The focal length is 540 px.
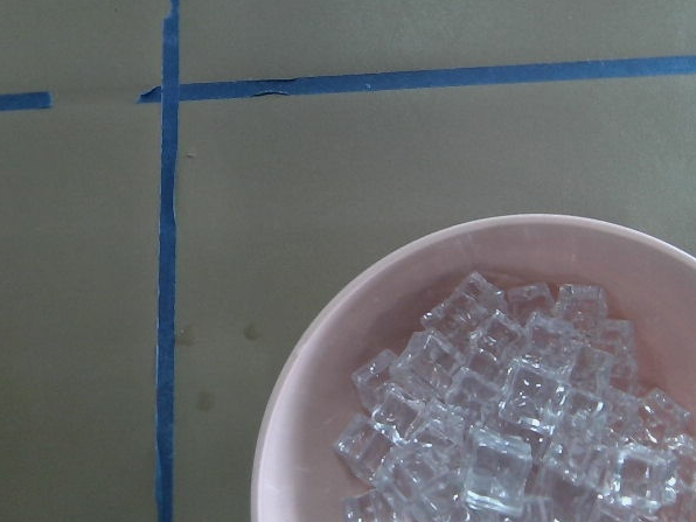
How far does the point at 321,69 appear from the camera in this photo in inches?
12.03

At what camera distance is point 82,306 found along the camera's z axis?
1.009 ft

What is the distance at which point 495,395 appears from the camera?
0.774 feet

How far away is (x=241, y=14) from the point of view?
0.312 m

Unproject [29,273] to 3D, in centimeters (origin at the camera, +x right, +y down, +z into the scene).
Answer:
(-18.2, 0.7, 31.2)

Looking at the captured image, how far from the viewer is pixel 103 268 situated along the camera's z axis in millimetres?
308

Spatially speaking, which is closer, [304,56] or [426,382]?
[426,382]

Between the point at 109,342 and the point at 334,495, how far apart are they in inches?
5.94

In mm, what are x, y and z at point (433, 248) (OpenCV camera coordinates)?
(32, -5, 198)

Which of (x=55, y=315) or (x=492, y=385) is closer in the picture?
(x=492, y=385)

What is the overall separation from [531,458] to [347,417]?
84 millimetres

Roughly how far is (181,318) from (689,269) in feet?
0.798

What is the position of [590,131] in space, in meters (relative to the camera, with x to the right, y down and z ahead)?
(0.132, -0.071, 0.290)

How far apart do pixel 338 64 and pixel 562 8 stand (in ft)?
0.423

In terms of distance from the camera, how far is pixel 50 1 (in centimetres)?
32.3

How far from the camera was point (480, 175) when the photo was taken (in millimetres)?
294

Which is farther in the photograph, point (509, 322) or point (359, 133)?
point (359, 133)

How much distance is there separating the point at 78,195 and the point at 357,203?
161mm

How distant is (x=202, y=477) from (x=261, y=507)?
113 mm

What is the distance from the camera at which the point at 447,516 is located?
231 millimetres

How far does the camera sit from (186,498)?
29.5 centimetres
